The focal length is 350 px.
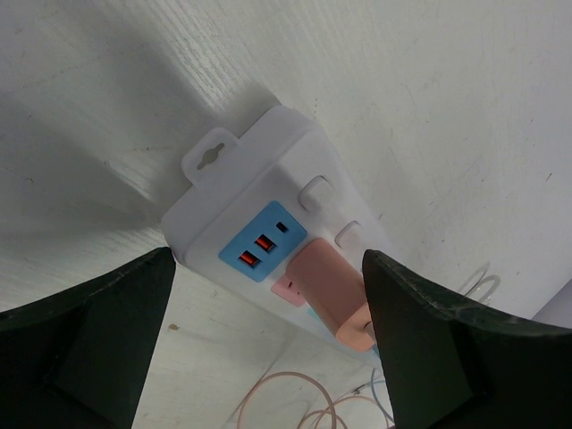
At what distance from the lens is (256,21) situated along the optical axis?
0.133 metres

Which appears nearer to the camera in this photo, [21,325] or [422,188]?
[21,325]

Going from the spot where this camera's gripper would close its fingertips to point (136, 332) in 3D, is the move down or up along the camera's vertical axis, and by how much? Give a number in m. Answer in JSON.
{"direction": "down", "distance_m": 0.021}

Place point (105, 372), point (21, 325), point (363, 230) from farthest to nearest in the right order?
point (363, 230)
point (105, 372)
point (21, 325)

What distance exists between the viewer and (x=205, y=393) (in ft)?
0.834

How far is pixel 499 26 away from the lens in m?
0.205

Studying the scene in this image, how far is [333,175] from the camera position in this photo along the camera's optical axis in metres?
0.155

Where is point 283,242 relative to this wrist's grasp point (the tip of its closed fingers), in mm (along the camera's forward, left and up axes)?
(9, -7, 6)

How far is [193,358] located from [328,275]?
12.2 centimetres

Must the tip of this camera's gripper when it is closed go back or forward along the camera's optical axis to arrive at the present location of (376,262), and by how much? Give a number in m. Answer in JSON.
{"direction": "back", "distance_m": 0.020}

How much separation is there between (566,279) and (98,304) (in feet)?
3.073

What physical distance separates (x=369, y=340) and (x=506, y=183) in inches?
10.04

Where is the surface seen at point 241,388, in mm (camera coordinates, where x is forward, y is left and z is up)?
(278, 30, -136)

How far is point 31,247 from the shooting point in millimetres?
135

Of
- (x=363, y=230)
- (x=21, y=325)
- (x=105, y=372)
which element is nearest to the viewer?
(x=21, y=325)

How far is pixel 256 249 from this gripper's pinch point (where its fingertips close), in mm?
7

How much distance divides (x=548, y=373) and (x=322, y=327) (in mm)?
173

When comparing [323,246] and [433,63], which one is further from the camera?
[433,63]

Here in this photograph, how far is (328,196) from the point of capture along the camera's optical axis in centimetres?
15.6

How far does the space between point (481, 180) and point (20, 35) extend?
316mm

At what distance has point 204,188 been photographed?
14.8 cm

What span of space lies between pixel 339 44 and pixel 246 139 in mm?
61

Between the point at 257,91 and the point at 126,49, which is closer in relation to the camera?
the point at 126,49

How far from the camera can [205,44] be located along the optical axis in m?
0.128

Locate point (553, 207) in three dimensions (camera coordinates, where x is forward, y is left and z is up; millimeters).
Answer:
(439, -347, 13)

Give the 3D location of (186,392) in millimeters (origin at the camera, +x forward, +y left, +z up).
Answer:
(241, 64, -121)

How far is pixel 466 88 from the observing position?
0.220 metres
